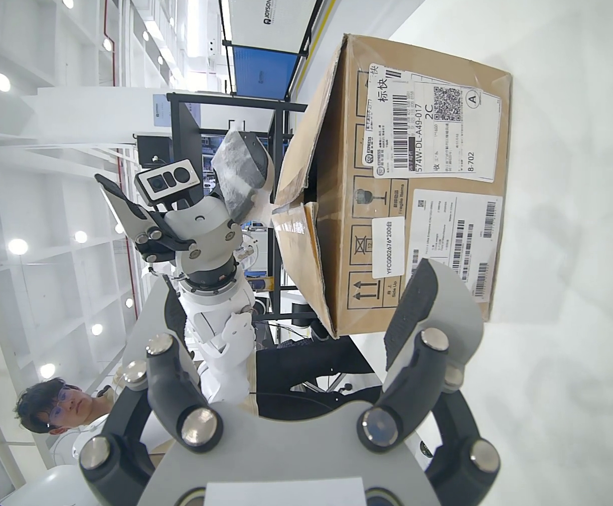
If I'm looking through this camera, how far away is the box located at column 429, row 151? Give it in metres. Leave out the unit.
0.199
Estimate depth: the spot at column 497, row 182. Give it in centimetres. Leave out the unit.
21.7
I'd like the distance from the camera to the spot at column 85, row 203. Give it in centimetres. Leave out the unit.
425.2
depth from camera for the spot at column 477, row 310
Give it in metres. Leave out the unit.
0.079
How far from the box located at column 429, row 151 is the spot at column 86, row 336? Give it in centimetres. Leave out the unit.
603.2
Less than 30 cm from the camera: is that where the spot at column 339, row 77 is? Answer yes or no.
yes
